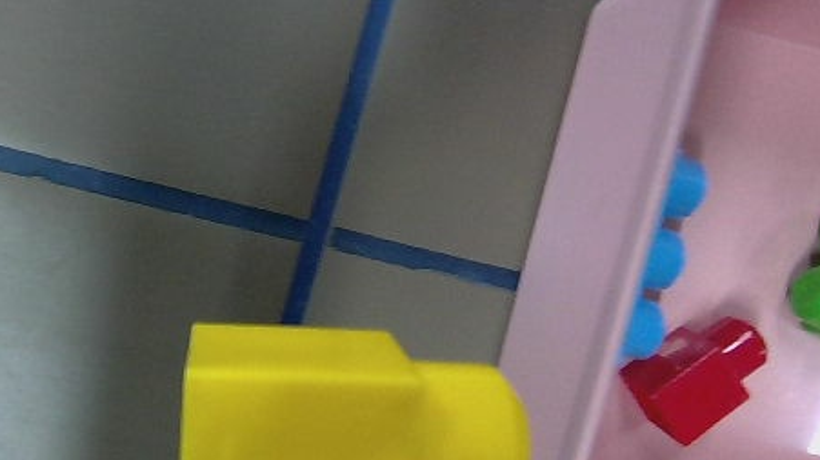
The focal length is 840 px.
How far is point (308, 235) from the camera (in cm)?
37.2
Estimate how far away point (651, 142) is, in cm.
28.7
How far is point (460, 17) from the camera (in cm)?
36.7
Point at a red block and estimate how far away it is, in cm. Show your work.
Location: (686, 388)
Edge pixels: (646, 413), (757, 333)
Apparent size = √((757 − 646)² + (413 − 333)²) = 137 px
True size ≈ 6.1 cm
Depth = focal length × true size / apparent size = 840 × 6.1 / 137 = 37.4 cm
